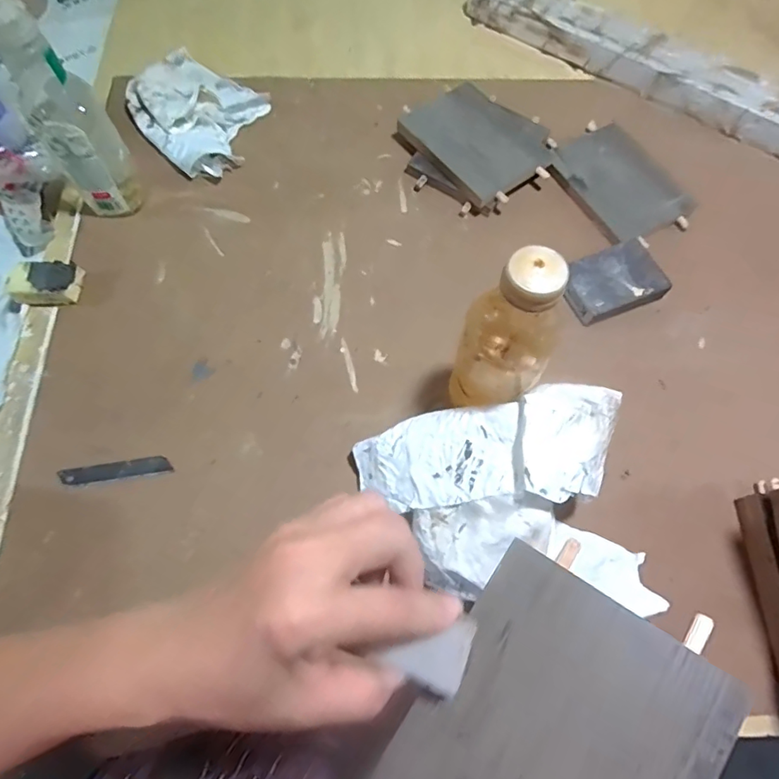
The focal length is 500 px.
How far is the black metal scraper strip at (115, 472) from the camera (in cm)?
45.8
